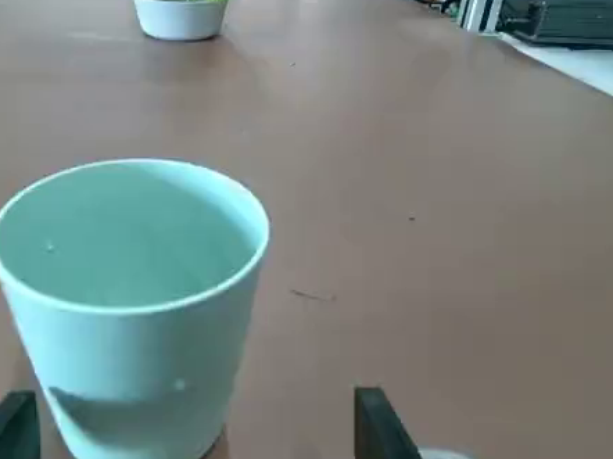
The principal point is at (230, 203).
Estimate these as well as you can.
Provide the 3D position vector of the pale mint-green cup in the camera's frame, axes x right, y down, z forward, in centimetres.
(-2.2, 2.6, 11.9)
